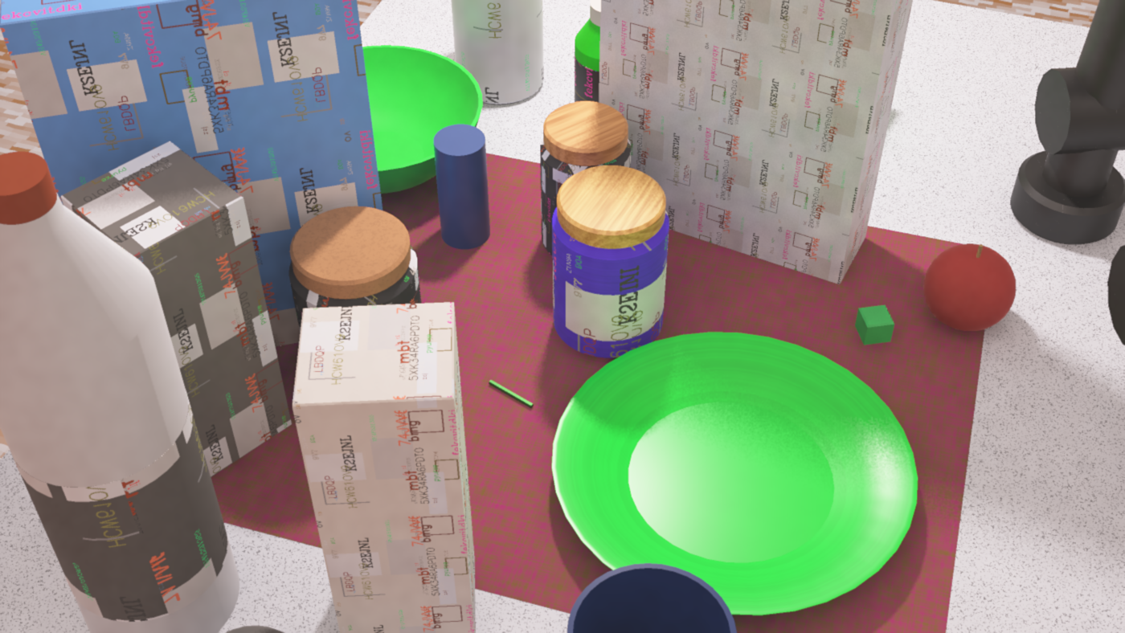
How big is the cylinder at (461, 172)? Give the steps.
Real size ≈ 9.3 cm
Edge pixels: (458, 125), (468, 248)
Size in the image = sqrt((468 - 458)^2 + (248 - 125)^2) = 123 px
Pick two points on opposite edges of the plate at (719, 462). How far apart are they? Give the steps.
Real size ≈ 22.0 cm
Edge pixels: (568, 406), (906, 531)
Size in the image = sqrt((906 - 568)^2 + (531 - 406)^2) = 360 px
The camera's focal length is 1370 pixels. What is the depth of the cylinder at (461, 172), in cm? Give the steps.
Distance = focal length * real size / size in the image = 1370 * 9.3 / 123 = 103.6 cm
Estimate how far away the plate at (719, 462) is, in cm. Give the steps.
Distance = focal length * real size / size in the image = 1370 * 22.0 / 360 = 83.7 cm
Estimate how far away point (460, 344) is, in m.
0.94
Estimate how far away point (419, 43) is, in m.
1.21
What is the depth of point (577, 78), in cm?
108.1
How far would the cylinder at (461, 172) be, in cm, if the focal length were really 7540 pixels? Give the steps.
Distance = focal length * real size / size in the image = 7540 * 9.3 / 123 = 570.1 cm
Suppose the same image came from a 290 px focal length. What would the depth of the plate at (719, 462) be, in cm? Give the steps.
Distance = focal length * real size / size in the image = 290 * 22.0 / 360 = 17.7 cm
